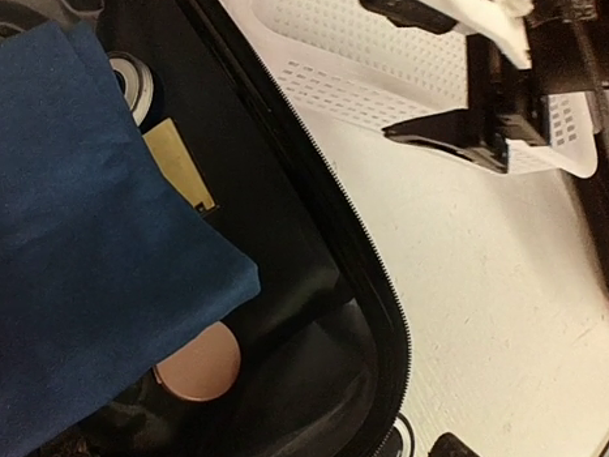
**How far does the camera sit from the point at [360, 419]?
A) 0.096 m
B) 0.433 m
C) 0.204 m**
C

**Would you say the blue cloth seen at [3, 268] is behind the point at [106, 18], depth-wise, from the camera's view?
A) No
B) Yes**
A

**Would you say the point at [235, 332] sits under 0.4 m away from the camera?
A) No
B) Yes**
B

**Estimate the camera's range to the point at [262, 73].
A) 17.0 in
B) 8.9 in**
B

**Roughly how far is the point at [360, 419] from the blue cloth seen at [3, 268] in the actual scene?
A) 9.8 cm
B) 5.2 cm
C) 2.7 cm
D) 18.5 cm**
D

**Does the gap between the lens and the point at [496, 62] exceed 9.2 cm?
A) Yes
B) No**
A

